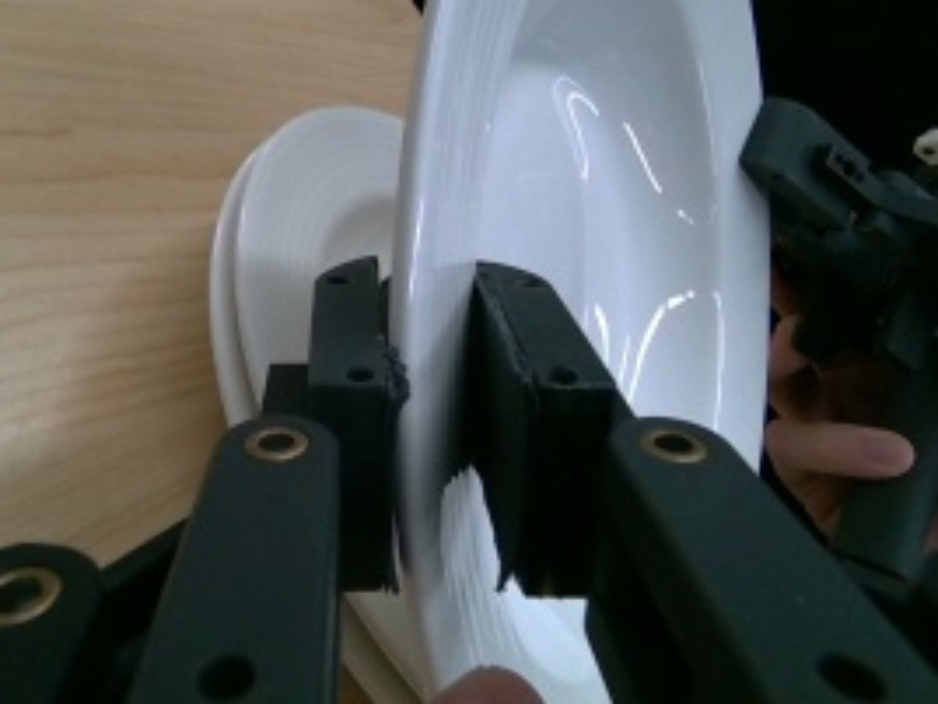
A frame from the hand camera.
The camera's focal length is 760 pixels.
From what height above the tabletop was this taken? 0.144 metres
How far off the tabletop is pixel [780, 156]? 0.132 metres
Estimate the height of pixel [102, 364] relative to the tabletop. 0.000 metres
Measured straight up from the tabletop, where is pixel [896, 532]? 0.095 metres
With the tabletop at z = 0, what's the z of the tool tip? 0.088 metres
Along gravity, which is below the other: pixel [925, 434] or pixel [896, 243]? pixel [925, 434]
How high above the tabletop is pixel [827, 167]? 0.140 metres
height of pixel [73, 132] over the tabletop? 0.000 metres
